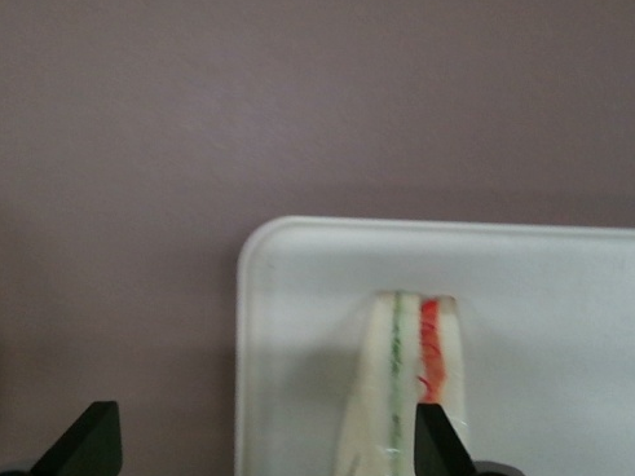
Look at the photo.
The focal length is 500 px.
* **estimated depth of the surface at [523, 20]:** 29.3 cm
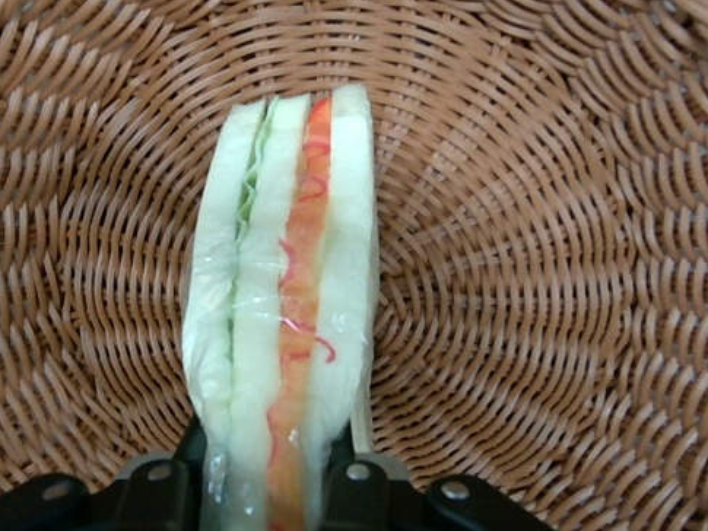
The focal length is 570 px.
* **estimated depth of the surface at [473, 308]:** 21.6 cm
